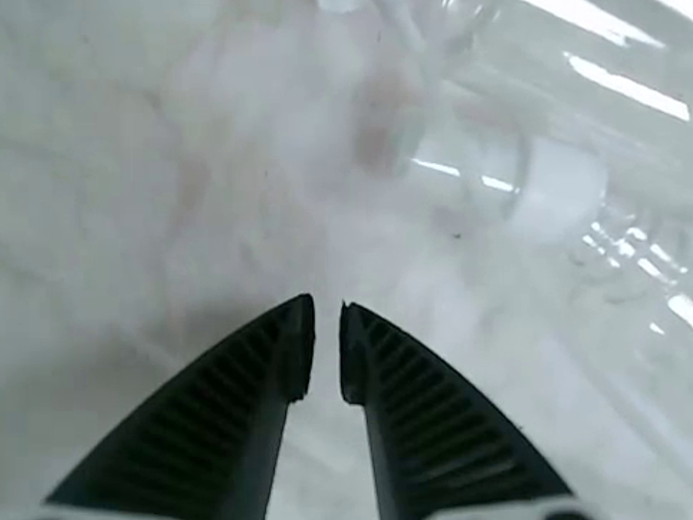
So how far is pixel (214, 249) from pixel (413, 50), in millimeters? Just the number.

69

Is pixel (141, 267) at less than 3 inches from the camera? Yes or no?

no

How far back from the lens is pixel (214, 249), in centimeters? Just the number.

14.2

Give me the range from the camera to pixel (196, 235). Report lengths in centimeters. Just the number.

14.2

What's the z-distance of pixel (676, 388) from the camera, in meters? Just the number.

0.166

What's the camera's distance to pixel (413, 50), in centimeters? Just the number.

15.8

